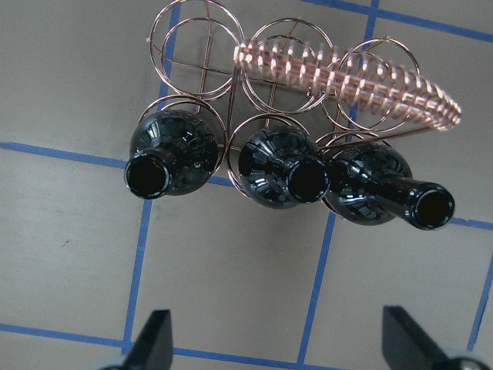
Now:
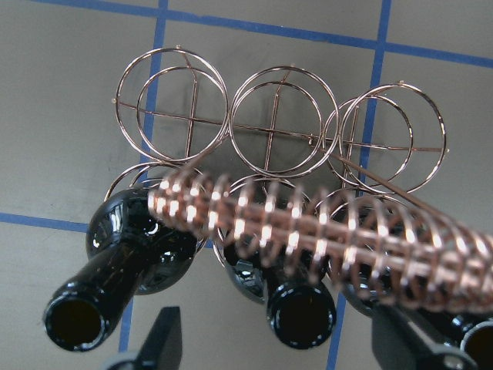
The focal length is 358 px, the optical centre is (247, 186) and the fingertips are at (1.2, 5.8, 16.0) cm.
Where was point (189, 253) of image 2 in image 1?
[211, 167]
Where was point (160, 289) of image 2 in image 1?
[184, 192]
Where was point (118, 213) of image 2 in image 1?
[154, 128]
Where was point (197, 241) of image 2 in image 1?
[216, 157]
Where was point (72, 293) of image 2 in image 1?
[143, 155]
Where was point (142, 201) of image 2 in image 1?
[174, 119]
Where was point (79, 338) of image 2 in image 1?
[148, 190]
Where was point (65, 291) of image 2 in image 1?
[137, 155]
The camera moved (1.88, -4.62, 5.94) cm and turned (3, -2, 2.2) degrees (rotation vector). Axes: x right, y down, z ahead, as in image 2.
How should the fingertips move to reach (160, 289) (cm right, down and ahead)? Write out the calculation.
In image 1: (184, 192)
Lens distortion: small
With the camera's turn undone = (184, 192) rotated by (-3, 2, -2.2) degrees = (197, 213)
Disparity in y = 213 - 289 = -76 px
Pixels from centre = 213 - 186 = 27 px
Depth = (focal length * move down - pixels from centre * move ahead) / disparity = (358 * (-4.62) - 27 * 5.94) / (-76) = (-1653.96 - 160.38) / (-76) = -1814.34 / (-76) = 23.9 cm
Right of the camera = (x - centre x) * depth / focal length = (160 - 247) * 23.9 / 358 = -5.8 cm
Down from the camera = (y - centre y) * depth / focal length = (289 - 186) * 23.9 / 358 = 6.9 cm
Offset = (right, down, depth) - fingertips = (-5.8, 6.9, 23.9) - (1.2, 5.8, 16.0) = (-7.0, 1.1, 7.9) cm
Between the fingers? no
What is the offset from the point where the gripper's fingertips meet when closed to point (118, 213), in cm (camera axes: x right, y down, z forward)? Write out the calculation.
In image 1: (154, 128)
Lens distortion: small
With the camera's turn undone = (154, 128) rotated by (-3, 2, -2.2) degrees = (166, 151)
Disparity in y = 151 - 213 = -62 px
Pixels from centre = 151 - 186 = -35 px
Depth = (focal length * move down - pixels from centre * move ahead) / disparity = (358 * (-4.62) - (-35) * 5.94) / (-62) = (-1653.96 - (-207.9)) / (-62) = -1446.06 / (-62) = 23.3 cm
Right of the camera = (x - centre x) * depth / focal length = (118 - 247) * 23.3 / 358 = -8.4 cm
Down from the camera = (y - centre y) * depth / focal length = (213 - 186) * 23.3 / 358 = 1.8 cm
Offset = (right, down, depth) - fingertips = (-8.4, 1.8, 23.3) - (1.2, 5.8, 16.0) = (-9.6, -4.0, 7.3) cm
Between the fingers? no
